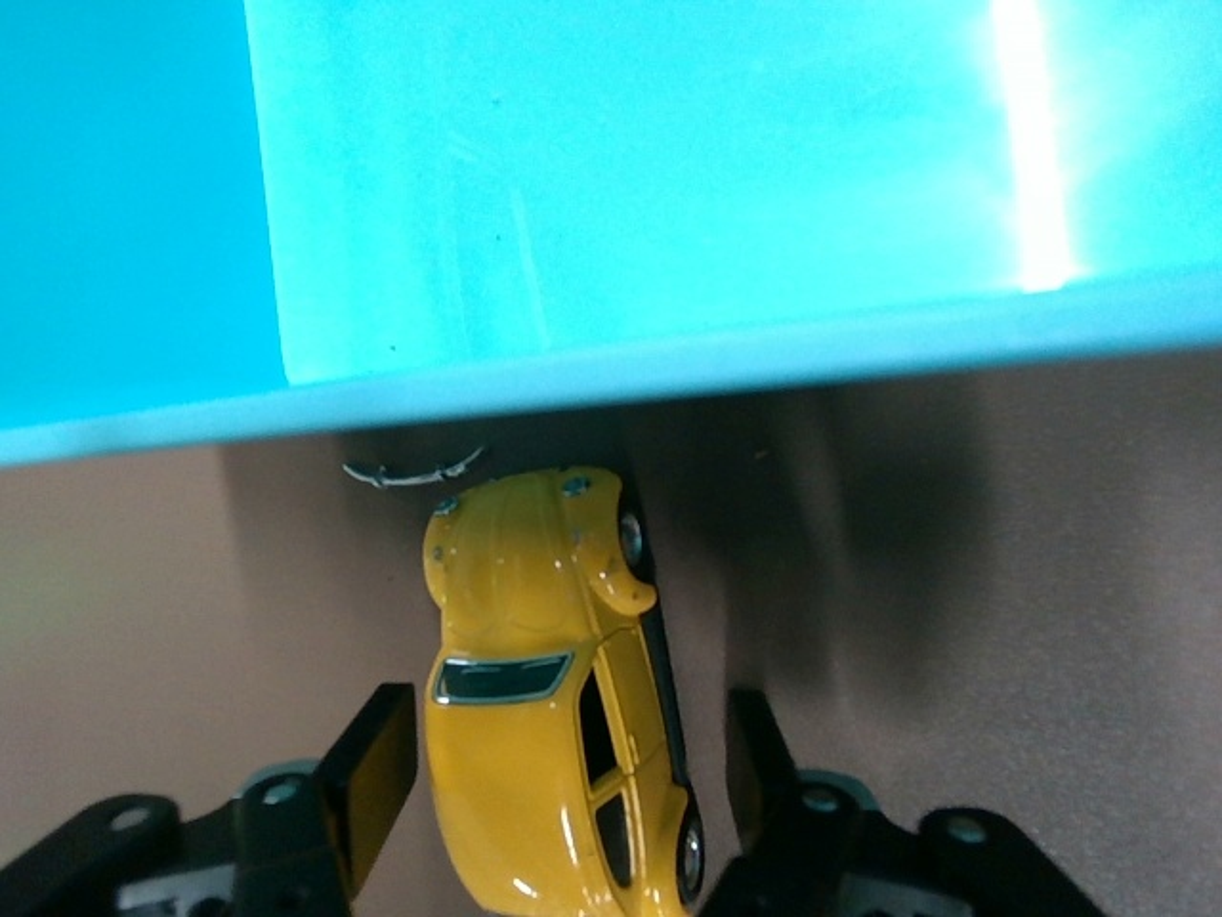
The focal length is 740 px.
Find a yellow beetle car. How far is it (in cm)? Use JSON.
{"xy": [554, 736], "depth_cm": 13.6}
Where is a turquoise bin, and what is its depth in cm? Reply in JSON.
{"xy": [291, 214], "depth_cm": 18.4}
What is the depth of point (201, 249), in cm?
16.8
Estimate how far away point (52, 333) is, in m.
0.14
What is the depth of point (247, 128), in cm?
18.1
